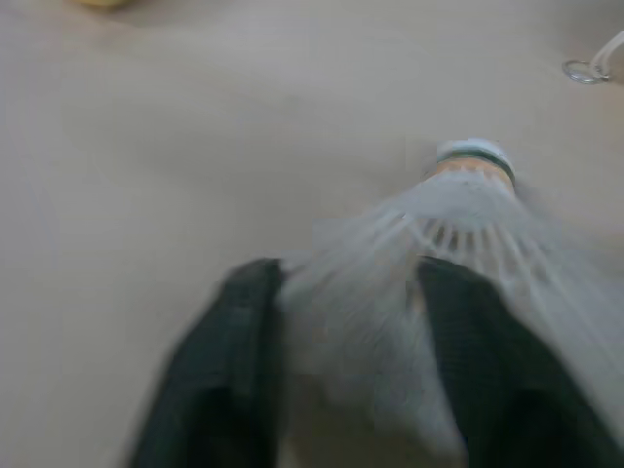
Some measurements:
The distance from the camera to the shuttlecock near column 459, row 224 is 10.4 cm.
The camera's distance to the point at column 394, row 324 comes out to 9.0 cm.
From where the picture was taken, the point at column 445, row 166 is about 12.4 cm away.
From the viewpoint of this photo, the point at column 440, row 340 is 7.4 cm away.
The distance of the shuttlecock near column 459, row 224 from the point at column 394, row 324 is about 3.4 cm.
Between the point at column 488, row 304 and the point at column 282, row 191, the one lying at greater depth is the point at column 282, row 191.
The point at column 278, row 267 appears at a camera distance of 8.8 cm.
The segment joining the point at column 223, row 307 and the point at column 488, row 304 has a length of 5.0 cm.
